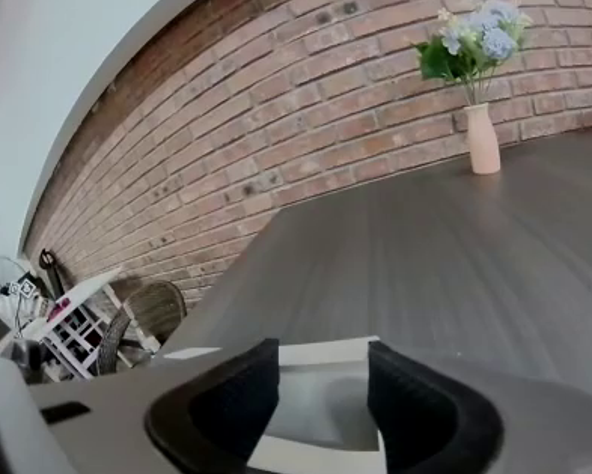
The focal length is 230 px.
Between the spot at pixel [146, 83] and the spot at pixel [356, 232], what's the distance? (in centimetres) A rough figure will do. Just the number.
86

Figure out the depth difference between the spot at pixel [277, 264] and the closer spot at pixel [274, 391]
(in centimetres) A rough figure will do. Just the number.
27

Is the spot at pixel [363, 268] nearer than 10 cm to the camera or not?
No

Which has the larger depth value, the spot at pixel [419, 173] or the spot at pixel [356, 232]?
spot at pixel [419, 173]

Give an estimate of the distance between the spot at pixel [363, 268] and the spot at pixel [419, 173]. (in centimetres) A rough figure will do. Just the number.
36

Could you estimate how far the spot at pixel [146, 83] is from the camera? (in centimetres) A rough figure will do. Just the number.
63

